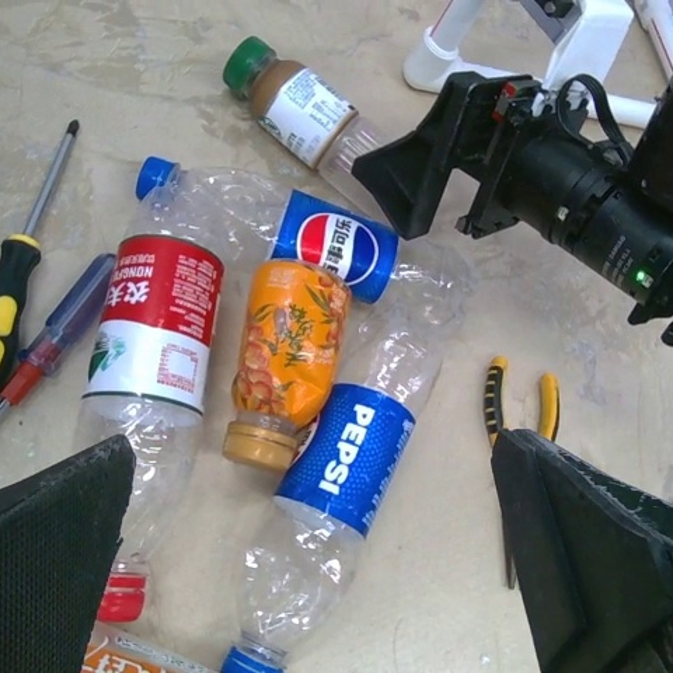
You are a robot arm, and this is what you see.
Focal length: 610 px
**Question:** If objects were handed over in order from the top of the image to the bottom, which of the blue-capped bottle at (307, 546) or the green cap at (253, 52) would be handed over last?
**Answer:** the blue-capped bottle

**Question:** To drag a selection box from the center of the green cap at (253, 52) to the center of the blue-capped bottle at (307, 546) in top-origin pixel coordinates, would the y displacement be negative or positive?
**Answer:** positive

